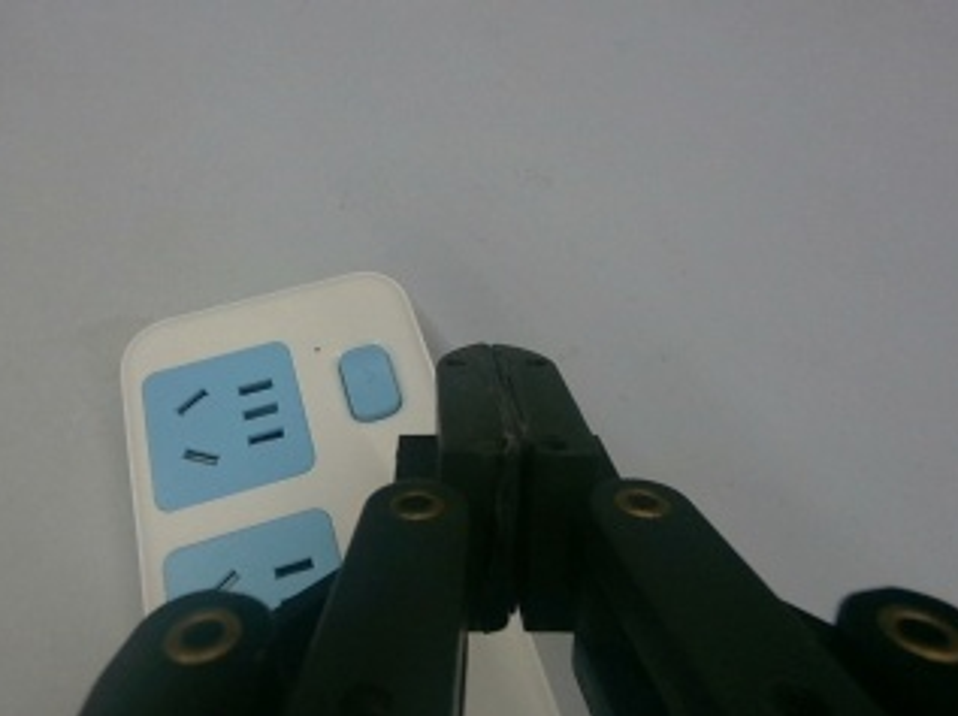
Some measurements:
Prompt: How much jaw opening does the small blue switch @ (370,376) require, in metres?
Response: 0.011 metres.

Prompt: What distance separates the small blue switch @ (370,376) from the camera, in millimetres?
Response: 147 millimetres.

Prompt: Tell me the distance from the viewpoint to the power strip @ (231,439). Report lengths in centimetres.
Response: 14.2 centimetres.

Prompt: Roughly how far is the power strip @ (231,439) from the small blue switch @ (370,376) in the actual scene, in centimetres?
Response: 3.3 centimetres.

